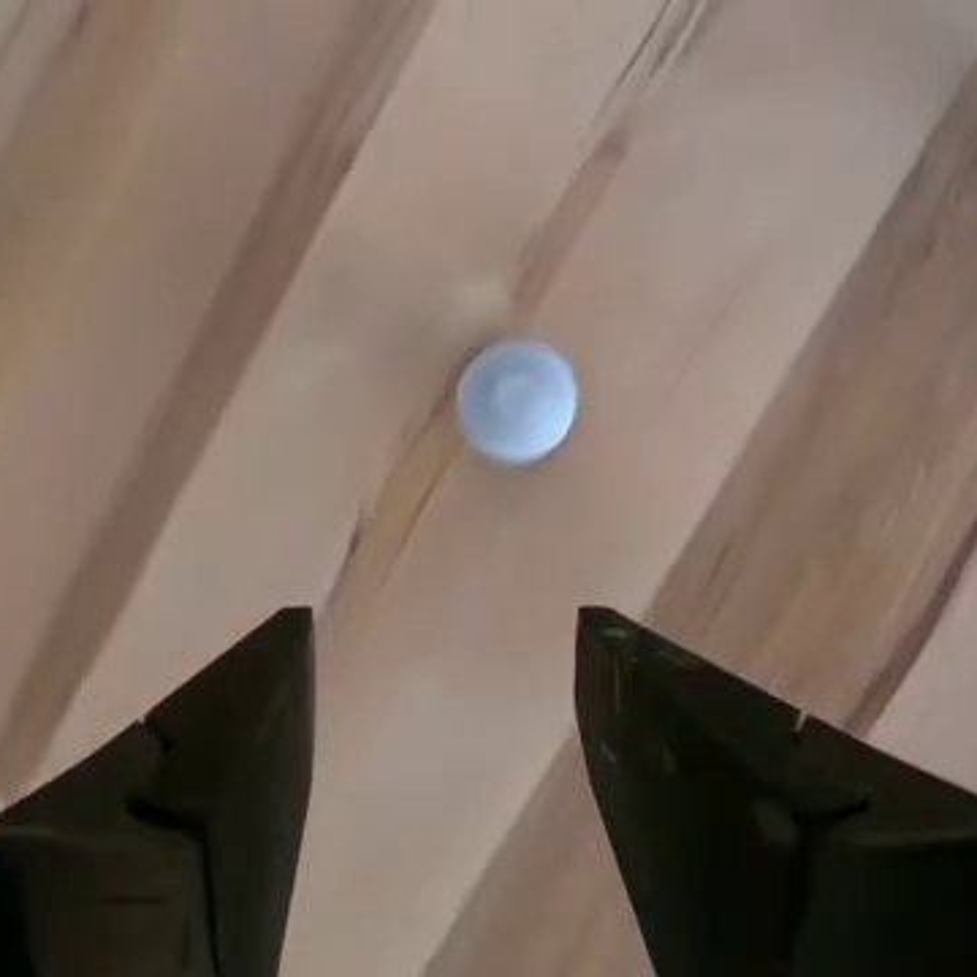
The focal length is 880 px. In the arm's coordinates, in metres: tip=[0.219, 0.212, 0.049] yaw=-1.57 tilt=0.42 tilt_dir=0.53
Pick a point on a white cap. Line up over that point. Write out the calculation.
White cap: pixel (522, 430)
Going straight down, the gripper lands at: (489, 591)
Gap right in the picture ≈ 0.008 m
Gap up in the picture ≈ 0.028 m
Picture right, in the arm's axes = (cos(yaw), sin(yaw)) = (cos(-1.57), sin(-1.57)) = (0.001, -1.000)
Picture up, in the arm's axes = (-sin(yaw), cos(yaw)) = (1.000, 0.001)
Move = gap right × picture right + gap up × picture up = 0.008 × (0.001, -1.000) + 0.028 × (1.000, 0.001) = (0.028, -0.008) m
New position = tip + move = (0.219, 0.212) + (0.028, -0.008) = (0.247, 0.204) m
Length of the move = √(0.028² + (-0.008)²) = 0.029 m
Already lined up (within 0.02 m)? 0.029 ≥ 0.02, so no
